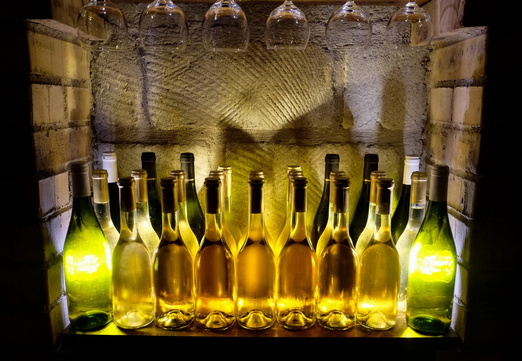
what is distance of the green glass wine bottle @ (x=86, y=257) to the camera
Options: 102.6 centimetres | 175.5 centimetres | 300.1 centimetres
102.6 centimetres
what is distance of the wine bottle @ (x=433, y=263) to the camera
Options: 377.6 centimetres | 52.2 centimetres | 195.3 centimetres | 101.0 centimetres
101.0 centimetres
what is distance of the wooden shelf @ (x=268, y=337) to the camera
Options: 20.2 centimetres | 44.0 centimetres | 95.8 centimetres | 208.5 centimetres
95.8 centimetres
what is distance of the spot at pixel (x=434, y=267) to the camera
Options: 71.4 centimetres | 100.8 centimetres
100.8 centimetres
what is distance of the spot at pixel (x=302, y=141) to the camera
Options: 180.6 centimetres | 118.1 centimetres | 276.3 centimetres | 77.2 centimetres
118.1 centimetres
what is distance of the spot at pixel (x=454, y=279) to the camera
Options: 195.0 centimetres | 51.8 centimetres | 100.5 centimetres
100.5 centimetres
